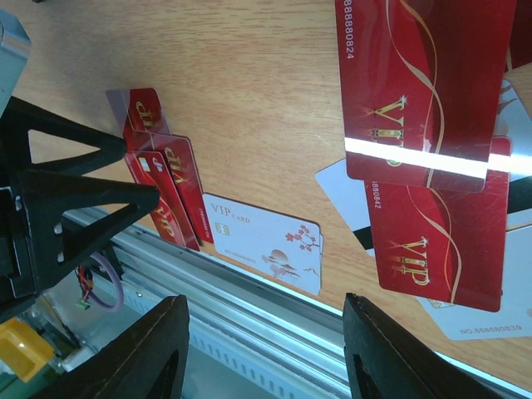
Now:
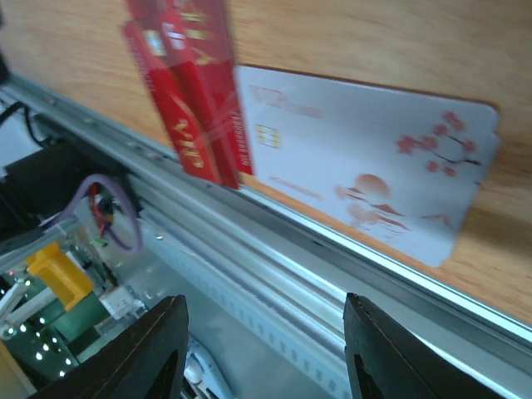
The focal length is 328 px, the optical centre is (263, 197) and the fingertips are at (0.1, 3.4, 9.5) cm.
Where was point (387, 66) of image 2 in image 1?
[276, 204]
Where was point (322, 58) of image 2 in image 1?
[247, 197]
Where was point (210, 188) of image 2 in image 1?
[182, 254]
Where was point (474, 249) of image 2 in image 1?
[329, 284]
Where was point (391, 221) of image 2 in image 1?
[291, 272]
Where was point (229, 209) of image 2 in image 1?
[197, 269]
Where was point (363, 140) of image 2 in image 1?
[271, 234]
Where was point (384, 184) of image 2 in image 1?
[284, 254]
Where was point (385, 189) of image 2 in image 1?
[285, 257]
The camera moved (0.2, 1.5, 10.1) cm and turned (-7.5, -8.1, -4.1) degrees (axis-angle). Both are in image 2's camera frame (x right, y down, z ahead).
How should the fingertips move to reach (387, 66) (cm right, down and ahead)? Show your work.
In image 1: (276, 204)
Lens distortion: small
Without the rotation = (276, 204) rotated by (7.5, 8.1, 4.1) degrees = (324, 163)
Shift in y = 163 - 66 = 97 px
Pixels from centre = 163 - 197 = -34 px
Depth = (focal length * move down - pixels from centre * move ahead) / shift = (328 * 1.5 - (-34) * 10.1) / 97 = (492 - (-343.4)) / 97 = 835.4 / 97 = 8.6 cm
Right of the camera = (x - centre x) * depth / focal length = (387 - 263) * 8.6 / 328 = 3.3 cm
Down from the camera = (y - centre y) * depth / focal length = (66 - 197) * 8.6 / 328 = -3.4 cm
Offset = (right, down, depth) - fingertips = (3.3, -3.4, 8.6) - (0.1, 3.4, 9.5) = (3.2, -6.8, -0.9) cm
Would the fingertips close on that exact spot? no
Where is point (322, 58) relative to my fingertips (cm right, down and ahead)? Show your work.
In image 1: (247, 197)
Lens distortion: small
Without the rotation = (247, 197) rotated by (7.5, 8.1, 4.1) degrees = (295, 154)
Shift in y = 154 - 58 = 96 px
Pixels from centre = 154 - 197 = -43 px
Depth = (focal length * move down - pixels from centre * move ahead) / shift = (328 * 1.5 - (-43) * 10.1) / 96 = (492 - (-434.3)) / 96 = 926.3 / 96 = 9.6 cm
Right of the camera = (x - centre x) * depth / focal length = (322 - 263) * 9.6 / 328 = 1.7 cm
Down from the camera = (y - centre y) * depth / focal length = (58 - 197) * 9.6 / 328 = -4.1 cm
Offset = (right, down, depth) - fingertips = (1.7, -4.1, 9.6) - (0.1, 3.4, 9.5) = (1.6, -7.5, 0.1) cm
Would the fingertips close on that exact spot? no
